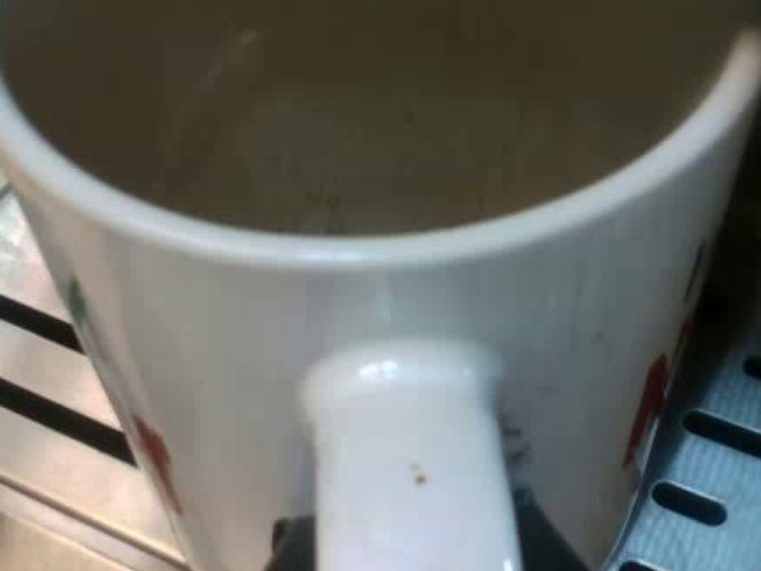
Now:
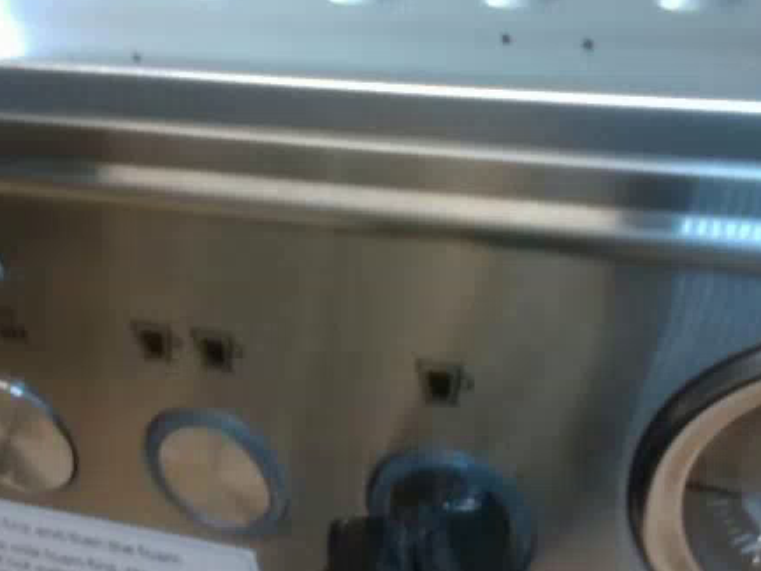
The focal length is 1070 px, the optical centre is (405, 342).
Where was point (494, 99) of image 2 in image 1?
out of view
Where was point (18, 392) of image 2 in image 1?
out of view
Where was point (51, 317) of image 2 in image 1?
out of view
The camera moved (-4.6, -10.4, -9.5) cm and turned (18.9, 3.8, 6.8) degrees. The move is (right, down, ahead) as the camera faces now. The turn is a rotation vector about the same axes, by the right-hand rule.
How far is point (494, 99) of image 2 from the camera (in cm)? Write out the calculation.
Match in image 1: out of view, so can't triangulate
Depth by eye ≈ 10.0 cm
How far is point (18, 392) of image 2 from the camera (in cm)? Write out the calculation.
Match in image 1: out of view, so can't triangulate
Depth by eye ≈ 14.2 cm
